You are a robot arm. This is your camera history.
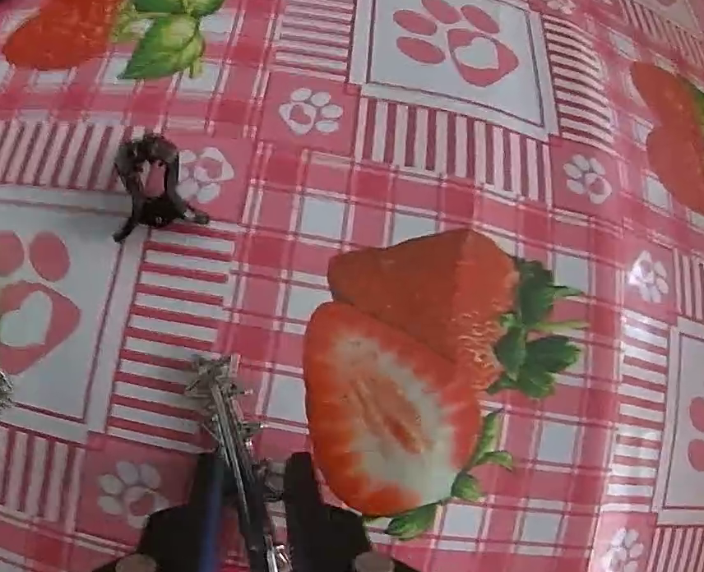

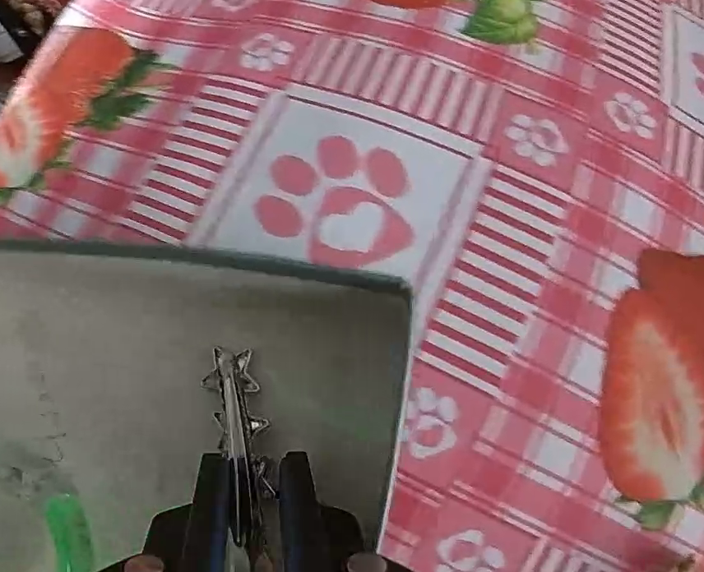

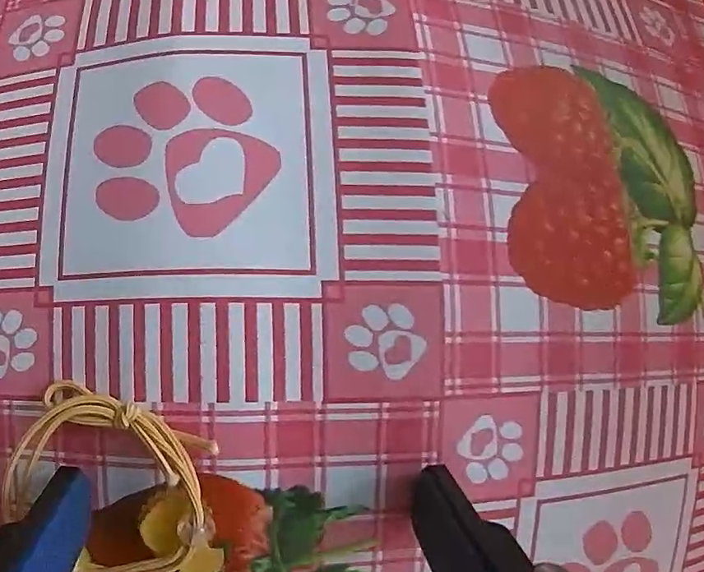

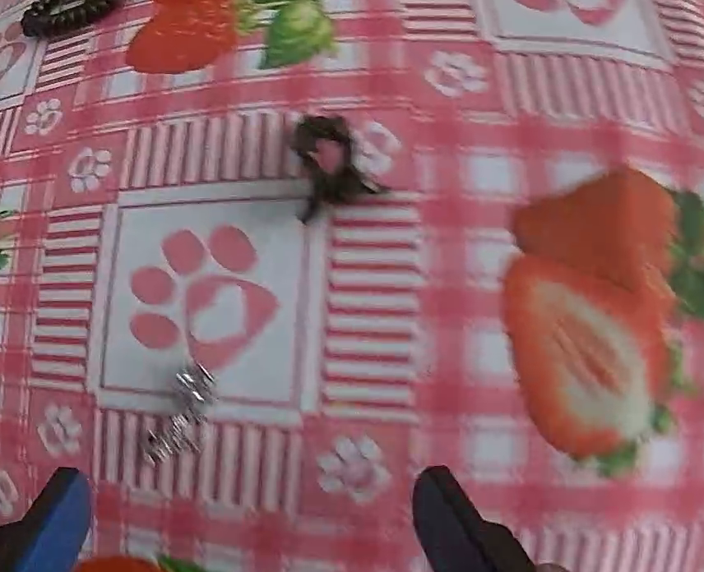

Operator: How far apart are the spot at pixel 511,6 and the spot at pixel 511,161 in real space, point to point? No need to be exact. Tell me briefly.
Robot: ~6 cm
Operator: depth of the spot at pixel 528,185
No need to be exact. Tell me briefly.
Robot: It's roughly 14 cm from the lens.
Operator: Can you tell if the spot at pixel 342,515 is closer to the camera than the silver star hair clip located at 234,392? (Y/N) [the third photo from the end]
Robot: Y
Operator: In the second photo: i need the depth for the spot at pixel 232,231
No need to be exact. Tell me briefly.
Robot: It's roughly 15 cm from the lens.
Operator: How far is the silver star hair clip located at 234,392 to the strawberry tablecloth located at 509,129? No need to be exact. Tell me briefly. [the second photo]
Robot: About 12 cm apart.
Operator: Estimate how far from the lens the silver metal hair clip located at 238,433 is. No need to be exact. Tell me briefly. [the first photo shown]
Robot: Maybe 12 cm.
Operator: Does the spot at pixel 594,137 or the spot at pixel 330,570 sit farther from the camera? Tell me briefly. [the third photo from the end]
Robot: The spot at pixel 594,137.
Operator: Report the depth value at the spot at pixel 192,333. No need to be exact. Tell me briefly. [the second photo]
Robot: About 13 cm from the camera.
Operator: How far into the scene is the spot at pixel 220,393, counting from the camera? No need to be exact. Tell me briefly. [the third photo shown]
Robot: That's 11 cm.
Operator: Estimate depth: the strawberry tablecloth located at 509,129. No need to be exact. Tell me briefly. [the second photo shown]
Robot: It's 15 cm away.
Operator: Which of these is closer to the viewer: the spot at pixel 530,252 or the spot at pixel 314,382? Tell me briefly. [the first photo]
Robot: The spot at pixel 314,382 is nearer.
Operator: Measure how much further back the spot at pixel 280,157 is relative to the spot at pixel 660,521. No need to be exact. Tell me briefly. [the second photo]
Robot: by 4 cm
